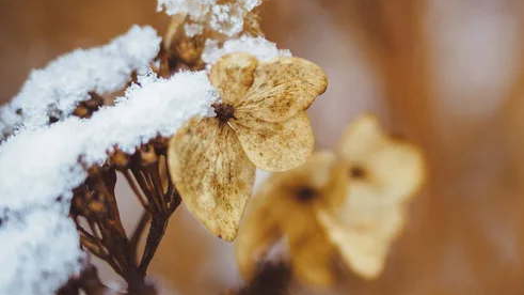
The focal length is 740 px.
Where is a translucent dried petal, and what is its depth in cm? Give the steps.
Location: (211, 174)
Opposite edges: (194, 119), (232, 239)
Apparent size = √((232 − 194)² + (239 − 119)²) = 126 px
True size ≈ 1.7 cm
Depth = focal length × true size / apparent size = 740 × 1.7 / 126 = 10.0 cm
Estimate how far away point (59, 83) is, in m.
0.114
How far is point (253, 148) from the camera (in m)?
0.105
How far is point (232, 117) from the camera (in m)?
0.105
